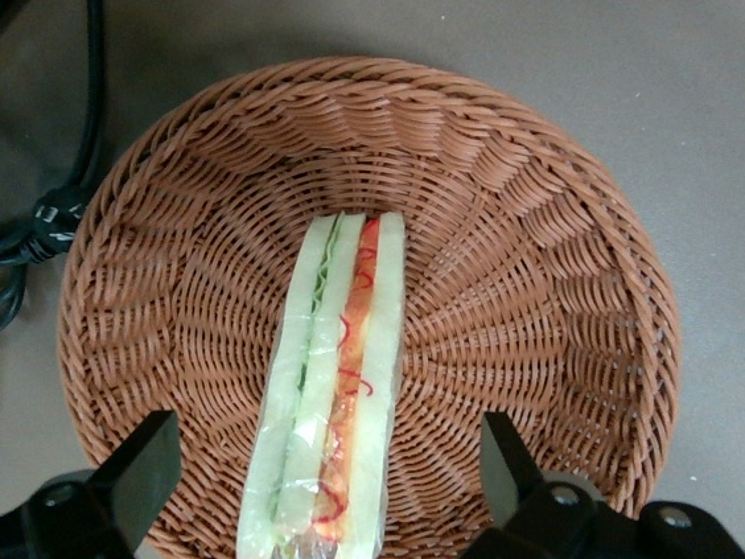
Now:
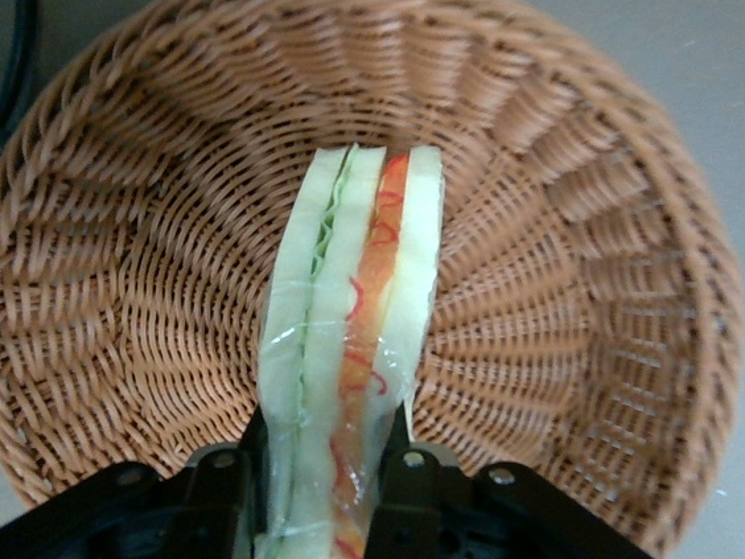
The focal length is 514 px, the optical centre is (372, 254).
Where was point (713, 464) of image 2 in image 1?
[660, 450]
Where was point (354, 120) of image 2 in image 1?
[358, 170]
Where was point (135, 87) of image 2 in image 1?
[184, 156]
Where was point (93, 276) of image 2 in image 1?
[152, 302]
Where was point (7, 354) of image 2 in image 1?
[89, 366]
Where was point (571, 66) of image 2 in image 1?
[523, 132]
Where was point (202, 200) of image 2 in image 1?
[238, 238]
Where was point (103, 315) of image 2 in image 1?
[160, 333]
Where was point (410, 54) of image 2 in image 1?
[398, 121]
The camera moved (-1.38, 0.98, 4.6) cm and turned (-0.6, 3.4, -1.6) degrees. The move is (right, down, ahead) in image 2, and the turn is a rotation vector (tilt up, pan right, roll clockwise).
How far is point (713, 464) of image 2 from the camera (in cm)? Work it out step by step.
Same point in image 1: (660, 450)
Lens distortion: small
Corrected for the turn = (660, 450) rotated by (0.6, -3.4, 1.6) degrees = (615, 445)
Disparity in x = 615 - 713 = -98 px
Pixels from centre = 615 - 372 = 243 px
Depth = (focal length * move right - pixels from centre * move ahead) / disparity = (514 * (-1.38) - 243 * 4.6) / (-98) = (-709.32 - 1117.8) / (-98) = -1827.12 / (-98) = 18.6 cm
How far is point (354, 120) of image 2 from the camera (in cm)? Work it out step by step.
Same point in image 1: (358, 170)
Lens distortion: small
Corrected for the turn = (358, 170) rotated by (0.6, -3.4, 1.6) degrees = (330, 163)
Disparity in y = 163 - 120 = 43 px
Pixels from centre = 163 - 254 = -91 px
Depth = (focal length * move down - pixels from centre * move ahead) / disparity = (514 * 0.98 - (-91) * 4.6) / 43 = (503.72 - (-418.6)) / 43 = 922.32 / 43 = 21.4 cm
